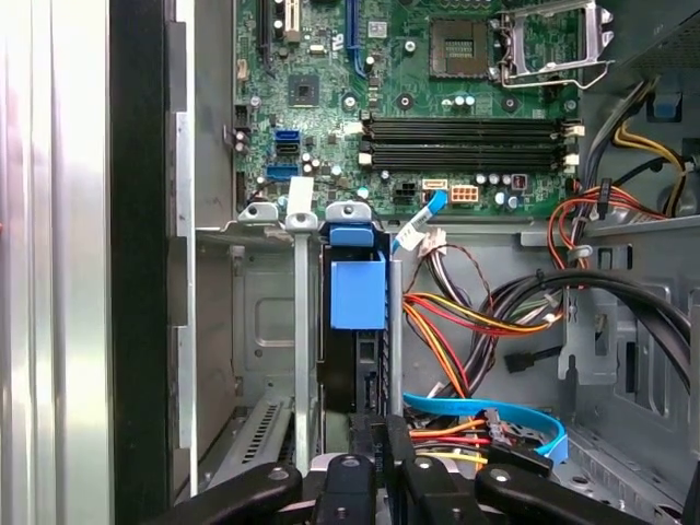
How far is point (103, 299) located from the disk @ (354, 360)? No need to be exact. It's about 24 centimeters.
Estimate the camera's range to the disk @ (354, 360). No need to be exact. It's about 17 centimeters away.
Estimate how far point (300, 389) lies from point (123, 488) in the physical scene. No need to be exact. Straight line: 7 centimeters.
